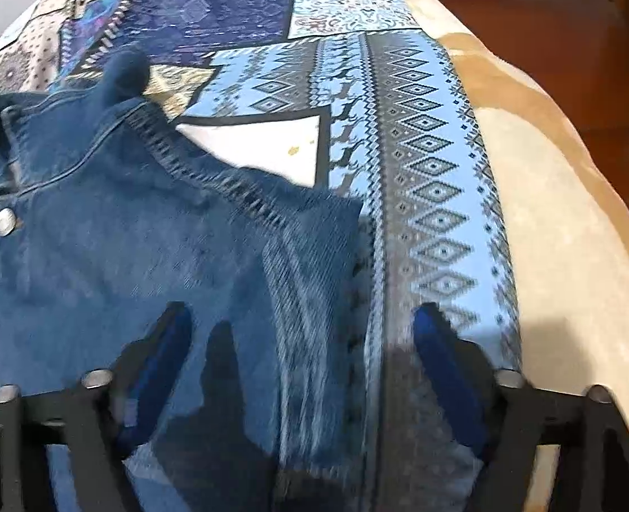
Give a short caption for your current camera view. Gripper above a denim garment
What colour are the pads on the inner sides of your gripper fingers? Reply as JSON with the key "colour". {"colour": "blue"}
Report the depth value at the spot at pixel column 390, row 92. 18.2 cm.
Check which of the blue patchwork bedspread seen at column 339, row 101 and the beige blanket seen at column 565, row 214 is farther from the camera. The blue patchwork bedspread.
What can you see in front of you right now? My gripper's two fingers are over a denim garment lying on a patterned patchwork cloth, with a cream and tan fabric along the right side.
